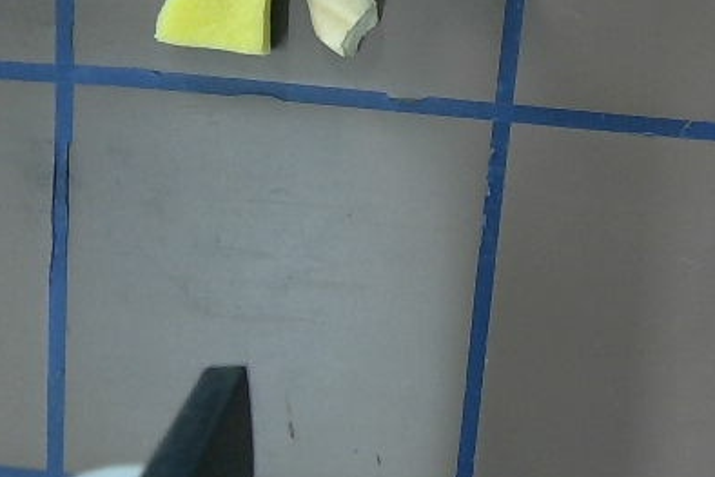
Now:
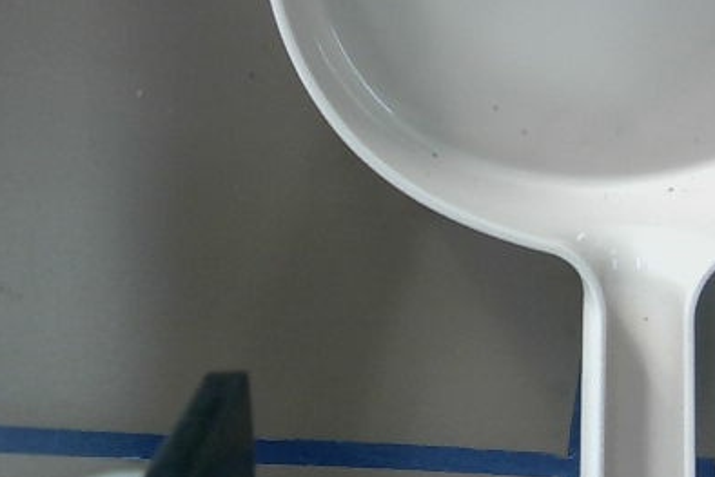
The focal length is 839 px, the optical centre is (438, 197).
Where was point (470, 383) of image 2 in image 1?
out of view
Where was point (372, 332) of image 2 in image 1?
out of view
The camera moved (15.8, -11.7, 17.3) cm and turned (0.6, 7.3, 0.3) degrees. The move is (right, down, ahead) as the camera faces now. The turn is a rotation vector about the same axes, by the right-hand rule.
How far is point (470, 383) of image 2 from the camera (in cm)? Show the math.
Same point in image 1: out of view, so can't triangulate
Estimated depth ≈ 29.3 cm
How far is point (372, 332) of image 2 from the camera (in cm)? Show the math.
Same point in image 1: out of view, so can't triangulate
Estimated depth ≈ 28.8 cm
